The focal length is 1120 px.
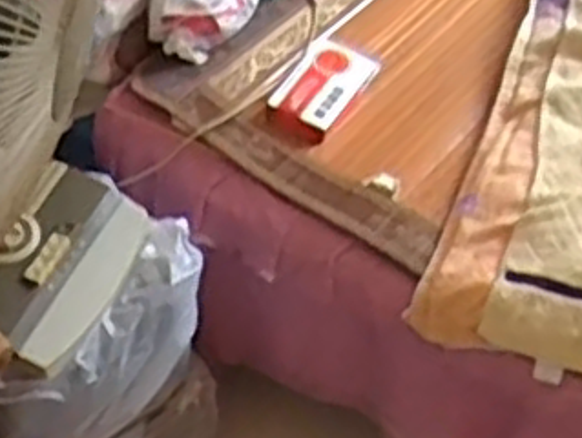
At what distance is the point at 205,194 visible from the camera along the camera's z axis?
52.38 inches

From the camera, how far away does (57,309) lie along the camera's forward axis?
1.13 meters

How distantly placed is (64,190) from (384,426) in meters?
0.49

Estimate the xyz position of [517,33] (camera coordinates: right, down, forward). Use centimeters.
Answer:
(28.0, -23.1, 141.6)

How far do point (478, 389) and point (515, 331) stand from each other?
0.10 meters

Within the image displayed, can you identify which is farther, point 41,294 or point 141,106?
point 141,106

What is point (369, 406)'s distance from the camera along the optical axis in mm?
1369

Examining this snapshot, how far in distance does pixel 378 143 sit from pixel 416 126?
4.8 centimetres

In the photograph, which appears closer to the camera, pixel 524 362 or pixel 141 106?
pixel 524 362

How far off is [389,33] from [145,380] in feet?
1.83

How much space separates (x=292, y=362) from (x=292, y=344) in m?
0.04

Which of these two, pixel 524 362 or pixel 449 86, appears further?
pixel 449 86

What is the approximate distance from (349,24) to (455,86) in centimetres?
18.6

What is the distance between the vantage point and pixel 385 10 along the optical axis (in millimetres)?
1478

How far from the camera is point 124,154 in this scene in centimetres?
138.8

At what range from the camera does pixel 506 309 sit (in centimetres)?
115.3

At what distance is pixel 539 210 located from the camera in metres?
1.21

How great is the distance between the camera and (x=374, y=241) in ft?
4.08

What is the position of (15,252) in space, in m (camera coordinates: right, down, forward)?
(-0.286, 0.035, 1.141)

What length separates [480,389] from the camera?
3.978 ft

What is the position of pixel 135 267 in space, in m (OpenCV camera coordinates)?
(-0.168, 0.052, 1.200)
